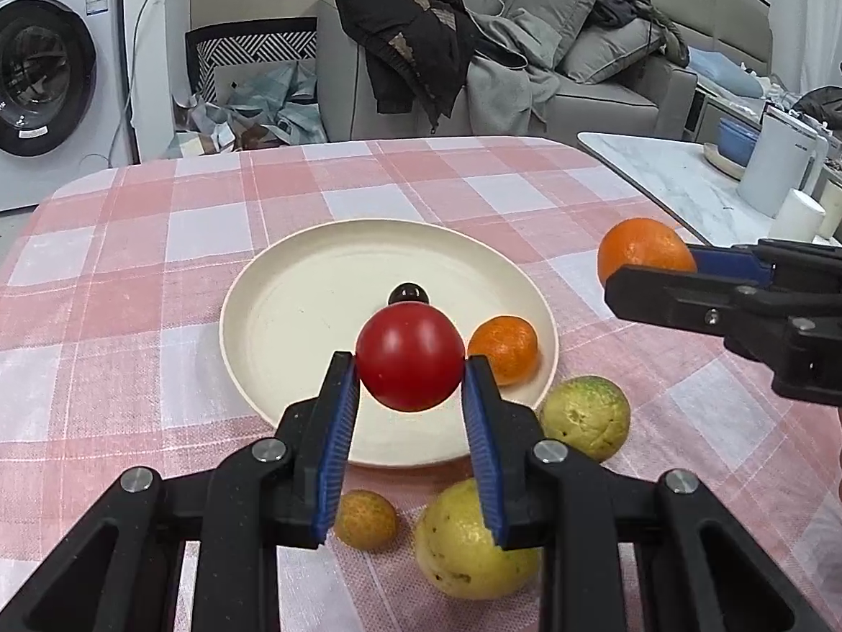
**Question:** The red tomato at (407, 353) — how wide is it in reality? In cm, please.
**Answer:** 2.8

**Question:** Need depth of the red tomato at (407, 353) from the camera. In cm, please.
**Answer:** 10.8

**Question:** ok so the washing machine at (44, 142) and the cream plate at (299, 304), which one is further away from the camera in this shot
**Answer:** washing machine

